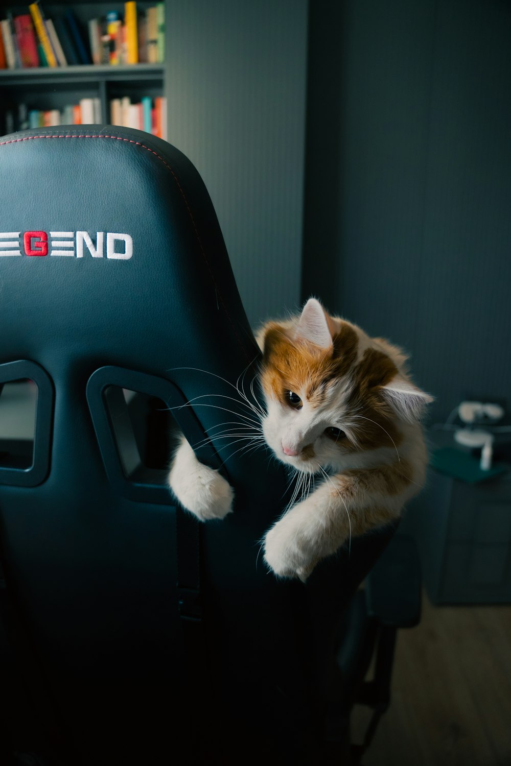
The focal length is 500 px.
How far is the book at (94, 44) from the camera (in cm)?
220.3
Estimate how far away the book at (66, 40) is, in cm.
217.6
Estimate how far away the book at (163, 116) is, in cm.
220.1
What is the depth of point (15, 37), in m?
2.18
